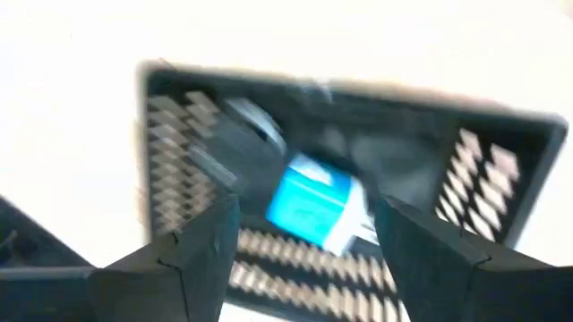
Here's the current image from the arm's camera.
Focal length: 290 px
From the wrist camera, does the black basket at (466, 156) show up left or right of the gripper?
A: left B: right

B

